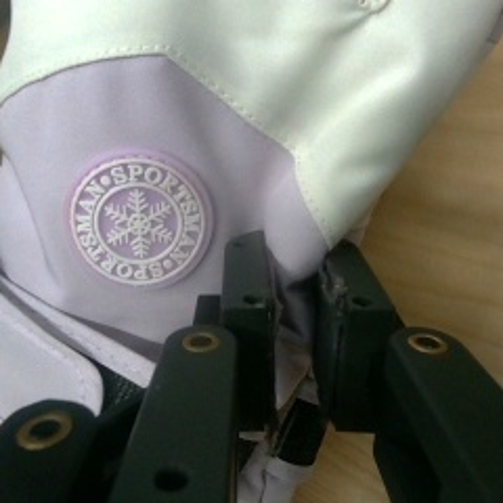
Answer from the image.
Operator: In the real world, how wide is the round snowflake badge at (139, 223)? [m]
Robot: about 0.027 m
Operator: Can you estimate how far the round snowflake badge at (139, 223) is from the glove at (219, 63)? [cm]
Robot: about 3.3 cm
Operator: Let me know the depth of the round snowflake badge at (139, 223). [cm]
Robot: about 9.0 cm
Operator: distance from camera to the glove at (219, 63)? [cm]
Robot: about 8.1 cm
